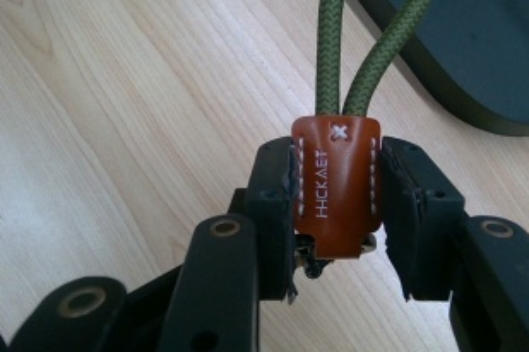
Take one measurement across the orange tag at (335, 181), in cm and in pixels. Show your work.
Actual span ≈ 3.6 cm
Endpoints: (335, 116), (337, 256)
Apparent span = sqrt((337 - 335)^2 + (256 - 116)^2) = 140 px
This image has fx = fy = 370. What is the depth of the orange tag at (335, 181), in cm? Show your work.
Depth = focal length * actual span / apparent span = 370 * 3.6 / 140 = 9.5 cm
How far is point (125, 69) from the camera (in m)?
0.229
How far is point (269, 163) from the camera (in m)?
0.090
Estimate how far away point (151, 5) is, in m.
0.238
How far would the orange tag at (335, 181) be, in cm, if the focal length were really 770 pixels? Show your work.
Depth = focal length * actual span / apparent span = 770 * 3.6 / 140 = 19.8 cm
